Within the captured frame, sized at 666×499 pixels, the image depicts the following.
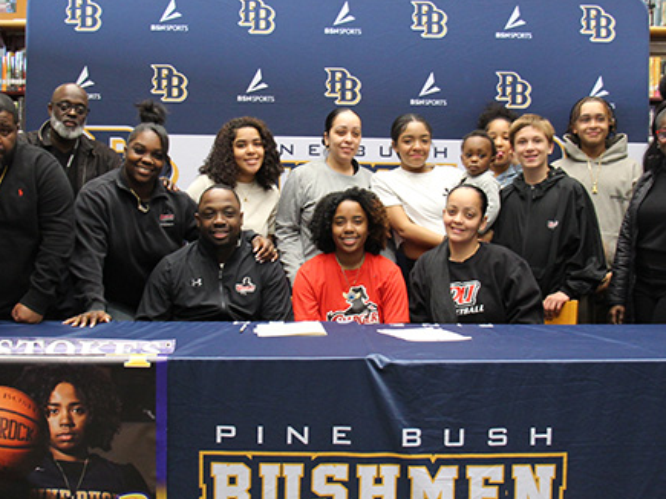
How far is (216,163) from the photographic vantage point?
2837mm

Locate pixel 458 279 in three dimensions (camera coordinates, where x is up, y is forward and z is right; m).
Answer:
(-0.10, 2.31, 0.44)

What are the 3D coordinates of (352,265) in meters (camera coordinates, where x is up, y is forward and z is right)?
(-0.06, 2.39, 0.07)

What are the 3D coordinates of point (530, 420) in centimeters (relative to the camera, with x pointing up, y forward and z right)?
(-42, 163, 49)

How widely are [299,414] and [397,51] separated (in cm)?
252

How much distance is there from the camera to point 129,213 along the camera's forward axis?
2495mm

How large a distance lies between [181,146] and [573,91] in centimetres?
218

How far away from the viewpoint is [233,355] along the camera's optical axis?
164 centimetres

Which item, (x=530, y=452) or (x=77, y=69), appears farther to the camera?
(x=77, y=69)

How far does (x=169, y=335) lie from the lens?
188cm

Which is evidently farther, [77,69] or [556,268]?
[77,69]

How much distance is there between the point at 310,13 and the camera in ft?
11.9

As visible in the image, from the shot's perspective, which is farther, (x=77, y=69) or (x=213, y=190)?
(x=77, y=69)

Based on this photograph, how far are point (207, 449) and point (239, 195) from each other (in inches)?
55.3

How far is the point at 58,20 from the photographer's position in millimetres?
3583

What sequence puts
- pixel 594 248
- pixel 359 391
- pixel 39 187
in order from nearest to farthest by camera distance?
1. pixel 359 391
2. pixel 39 187
3. pixel 594 248

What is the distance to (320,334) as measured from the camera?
1.90 m

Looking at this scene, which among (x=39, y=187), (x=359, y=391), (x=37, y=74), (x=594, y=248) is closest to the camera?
(x=359, y=391)

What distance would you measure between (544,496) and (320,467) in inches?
21.9

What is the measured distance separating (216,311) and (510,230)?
4.01 ft

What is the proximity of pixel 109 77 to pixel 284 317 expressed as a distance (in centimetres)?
197

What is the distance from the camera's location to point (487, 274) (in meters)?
2.29

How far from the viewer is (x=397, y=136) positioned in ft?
9.44
